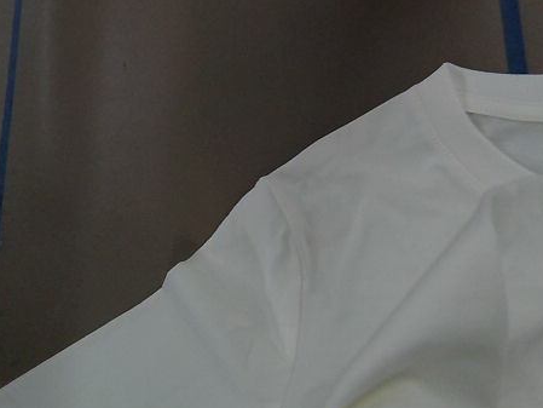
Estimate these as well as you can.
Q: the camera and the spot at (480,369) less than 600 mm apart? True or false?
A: True
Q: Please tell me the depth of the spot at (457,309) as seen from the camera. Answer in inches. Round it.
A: 10 in.
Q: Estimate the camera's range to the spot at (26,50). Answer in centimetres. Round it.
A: Estimated at 44 cm.
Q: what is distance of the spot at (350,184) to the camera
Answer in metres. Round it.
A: Close to 0.31 m.
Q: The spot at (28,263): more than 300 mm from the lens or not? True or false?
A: True
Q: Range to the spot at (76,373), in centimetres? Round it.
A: Roughly 35 cm from the viewpoint.
